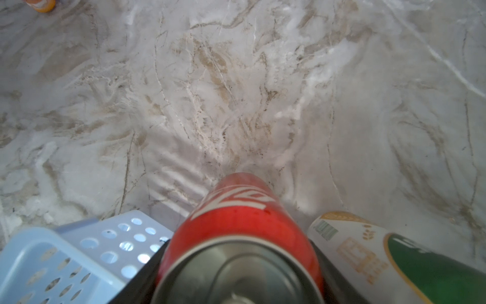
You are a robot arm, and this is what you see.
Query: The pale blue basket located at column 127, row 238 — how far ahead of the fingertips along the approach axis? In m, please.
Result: about 0.020 metres
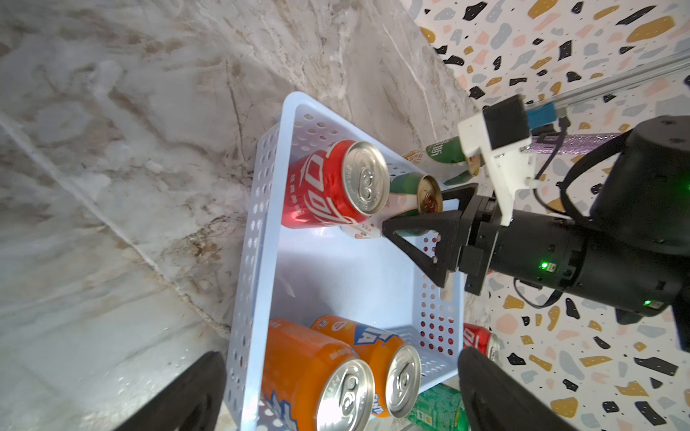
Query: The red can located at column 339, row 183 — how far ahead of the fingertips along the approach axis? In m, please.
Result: about 0.103 metres
